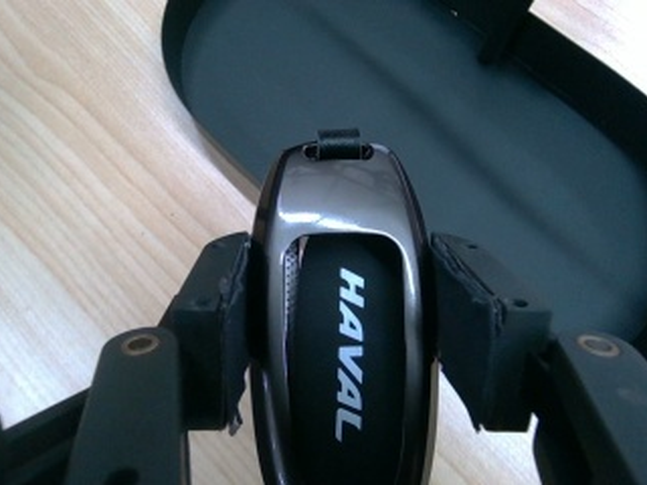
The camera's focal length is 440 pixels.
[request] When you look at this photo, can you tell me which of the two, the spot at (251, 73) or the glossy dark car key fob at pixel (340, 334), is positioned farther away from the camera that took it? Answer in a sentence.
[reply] Comparing the glossy dark car key fob at pixel (340, 334) and the spot at (251, 73), the more distant object is the spot at (251, 73).
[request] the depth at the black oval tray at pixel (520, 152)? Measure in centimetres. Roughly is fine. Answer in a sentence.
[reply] Seen from the camera, the black oval tray at pixel (520, 152) lies at a depth of 24 centimetres.
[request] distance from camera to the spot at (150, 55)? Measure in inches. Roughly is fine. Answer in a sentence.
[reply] Relative to the camera, the spot at (150, 55) sits at a depth of 10 inches.
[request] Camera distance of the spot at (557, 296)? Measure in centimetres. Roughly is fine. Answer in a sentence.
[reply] The spot at (557, 296) sits 22 centimetres from the camera.
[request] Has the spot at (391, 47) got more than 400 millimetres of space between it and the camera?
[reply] no
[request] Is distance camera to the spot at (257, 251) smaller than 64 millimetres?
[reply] no
